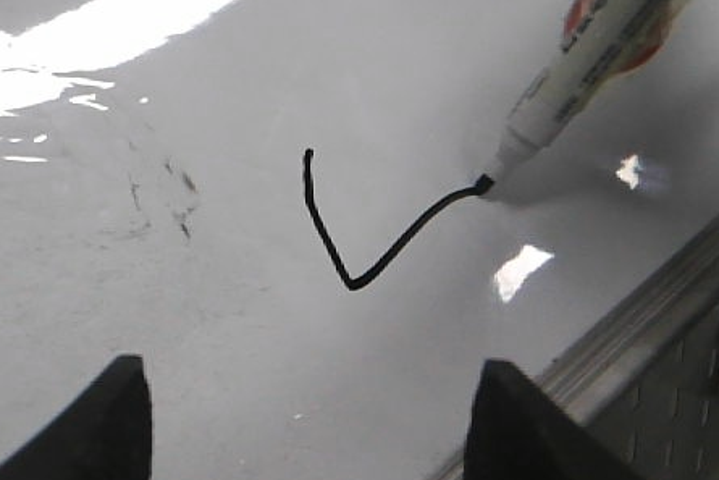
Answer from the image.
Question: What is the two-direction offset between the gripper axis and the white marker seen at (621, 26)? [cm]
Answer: 8.6 cm to the right, 3.6 cm up

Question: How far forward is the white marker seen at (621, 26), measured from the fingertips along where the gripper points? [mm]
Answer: around 121 mm

